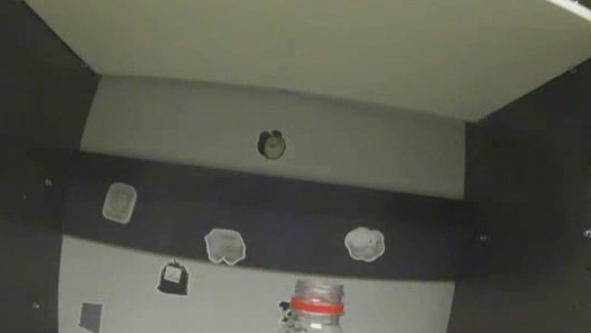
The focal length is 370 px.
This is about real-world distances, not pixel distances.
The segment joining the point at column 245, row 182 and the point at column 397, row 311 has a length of 247 millimeters.
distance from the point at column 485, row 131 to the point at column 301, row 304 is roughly 337 millimeters
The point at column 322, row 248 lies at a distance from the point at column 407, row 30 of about 265 millimeters.
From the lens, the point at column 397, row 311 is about 377 millimeters away.
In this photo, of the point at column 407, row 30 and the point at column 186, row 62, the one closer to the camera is the point at column 407, row 30.
